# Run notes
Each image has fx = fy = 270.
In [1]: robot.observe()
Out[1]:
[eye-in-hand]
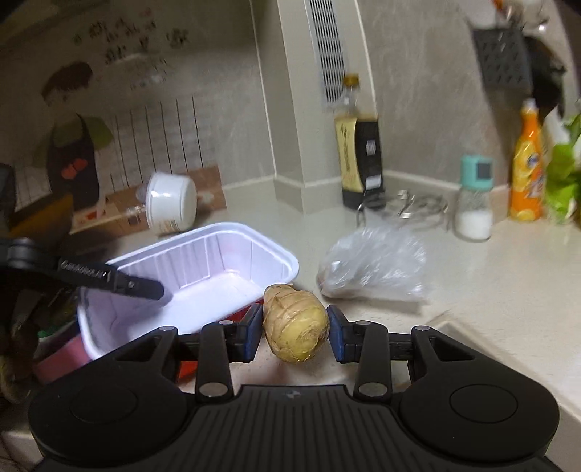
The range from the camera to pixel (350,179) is 50.4 centimetres.
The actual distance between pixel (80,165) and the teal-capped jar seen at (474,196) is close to 83.1 centimetres.
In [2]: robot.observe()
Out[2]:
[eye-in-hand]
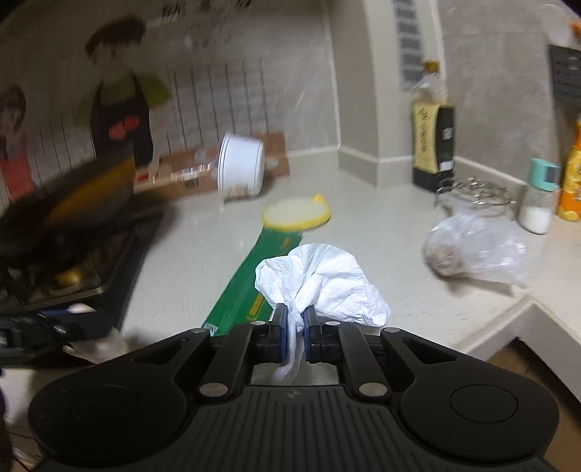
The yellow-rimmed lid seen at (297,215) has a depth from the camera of 41.8 centimetres.
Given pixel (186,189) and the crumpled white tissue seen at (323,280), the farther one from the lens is pixel (186,189).
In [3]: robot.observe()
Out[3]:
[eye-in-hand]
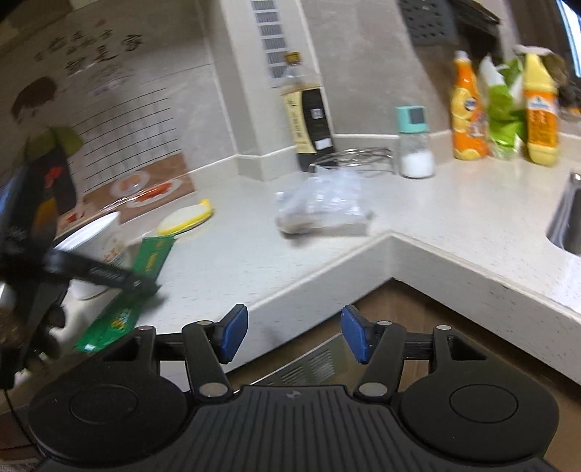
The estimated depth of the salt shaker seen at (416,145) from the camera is 37.3 centimetres.
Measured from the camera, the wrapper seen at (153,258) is 34.1 centimetres away.
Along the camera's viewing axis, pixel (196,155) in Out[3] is 68.4 centimetres out.
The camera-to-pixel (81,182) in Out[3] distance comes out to 54.5 centimetres.
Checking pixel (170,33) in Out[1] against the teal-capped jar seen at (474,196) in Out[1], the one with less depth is the teal-capped jar seen at (474,196) in Out[1].
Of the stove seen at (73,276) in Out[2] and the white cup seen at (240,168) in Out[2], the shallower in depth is the stove.
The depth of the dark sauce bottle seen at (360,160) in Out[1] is 46.3 centimetres.
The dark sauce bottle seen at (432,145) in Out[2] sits 44.2 centimetres from the camera.
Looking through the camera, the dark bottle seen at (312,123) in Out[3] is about 50.6 centimetres away.
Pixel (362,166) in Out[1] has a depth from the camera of 46.7 centimetres.
